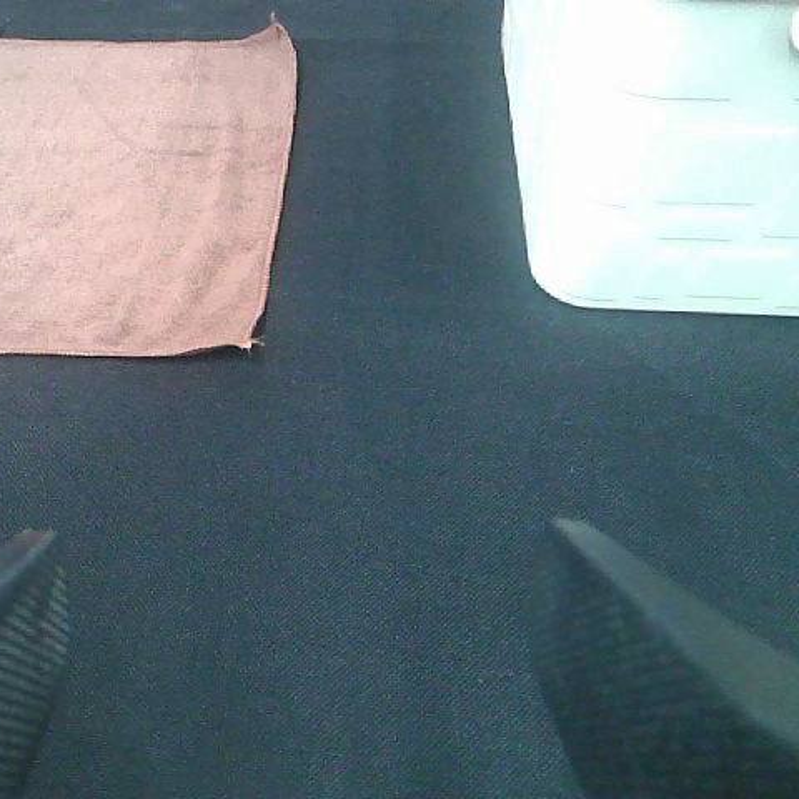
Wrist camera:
fingertips → the white bin at column 668, row 167 = 35.4 cm
